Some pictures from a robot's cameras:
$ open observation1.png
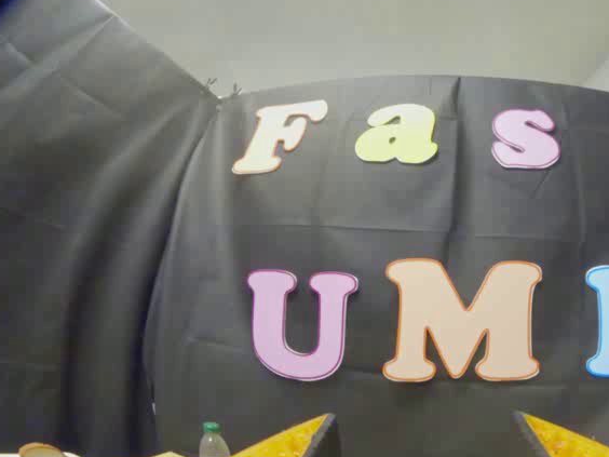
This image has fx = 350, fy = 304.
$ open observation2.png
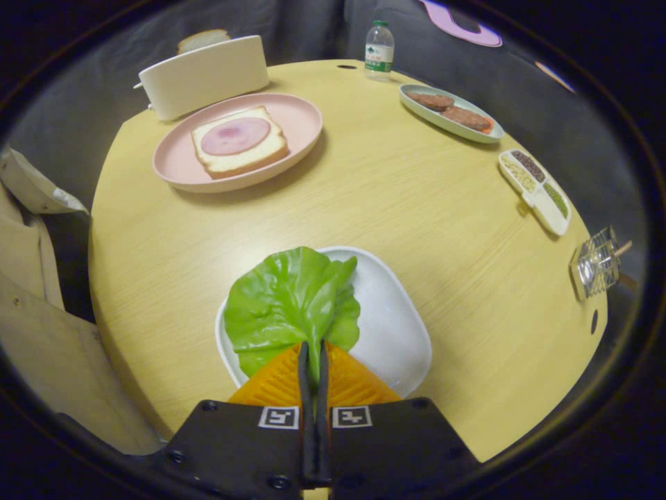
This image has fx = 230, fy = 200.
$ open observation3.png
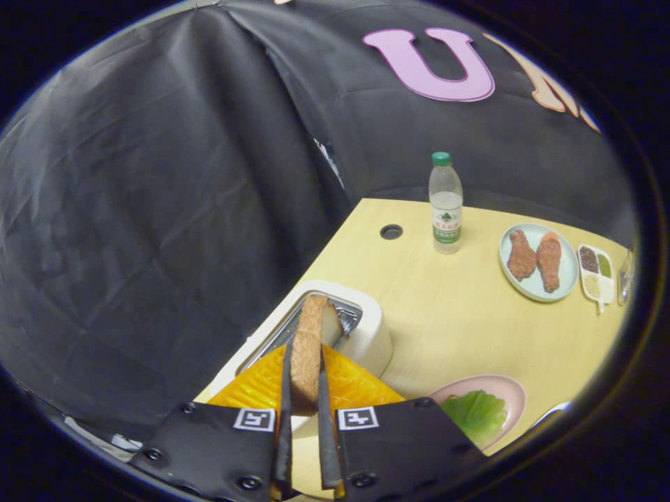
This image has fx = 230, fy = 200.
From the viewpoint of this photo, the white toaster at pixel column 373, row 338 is 18.8 cm away.
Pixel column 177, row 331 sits 40.6 cm from the camera.
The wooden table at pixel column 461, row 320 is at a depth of 31.8 cm.
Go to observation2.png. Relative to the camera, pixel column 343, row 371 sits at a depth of 10.2 cm.
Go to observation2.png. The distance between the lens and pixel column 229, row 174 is 18.8 cm.
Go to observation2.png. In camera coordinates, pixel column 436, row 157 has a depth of 25.2 cm.
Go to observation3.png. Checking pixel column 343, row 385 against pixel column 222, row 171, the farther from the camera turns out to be pixel column 222, row 171.
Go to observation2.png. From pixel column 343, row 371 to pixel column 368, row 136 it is 30.2 cm.
